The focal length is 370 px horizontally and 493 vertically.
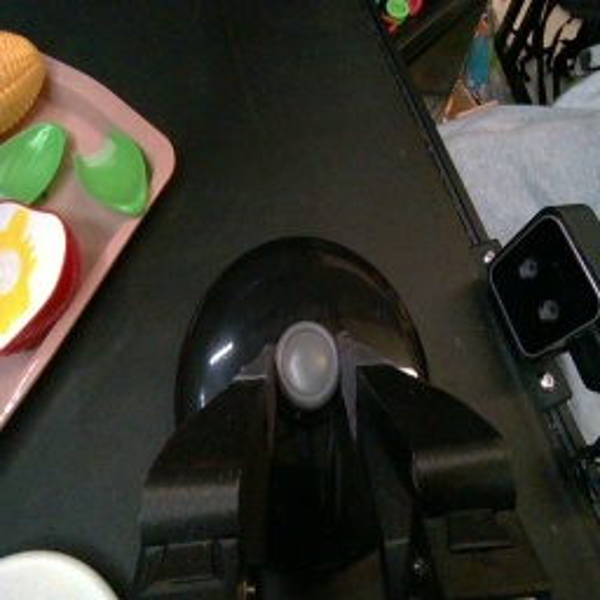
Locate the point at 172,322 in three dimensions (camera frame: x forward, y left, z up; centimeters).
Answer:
(19.0, 6.7, -0.8)

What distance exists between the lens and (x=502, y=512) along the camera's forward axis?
0.071 m

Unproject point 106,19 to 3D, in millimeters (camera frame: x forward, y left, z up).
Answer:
(259, 139, 151)

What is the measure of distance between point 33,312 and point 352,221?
16.4 centimetres

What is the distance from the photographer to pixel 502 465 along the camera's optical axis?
7.2 cm

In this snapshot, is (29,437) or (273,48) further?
(273,48)

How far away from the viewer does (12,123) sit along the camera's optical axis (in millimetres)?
210

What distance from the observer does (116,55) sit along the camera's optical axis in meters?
0.248

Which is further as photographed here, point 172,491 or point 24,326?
point 24,326

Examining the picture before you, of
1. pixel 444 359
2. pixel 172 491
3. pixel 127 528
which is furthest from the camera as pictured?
pixel 444 359

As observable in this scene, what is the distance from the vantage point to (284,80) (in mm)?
251

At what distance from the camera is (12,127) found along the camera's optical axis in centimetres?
21.8

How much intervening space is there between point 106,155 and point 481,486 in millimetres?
221

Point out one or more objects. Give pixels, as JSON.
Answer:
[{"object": "grey knob", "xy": [303, 362]}]

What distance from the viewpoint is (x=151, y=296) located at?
0.193 m

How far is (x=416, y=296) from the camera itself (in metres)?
0.205

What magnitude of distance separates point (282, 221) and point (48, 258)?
118 millimetres

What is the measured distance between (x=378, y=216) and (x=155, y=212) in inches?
5.12
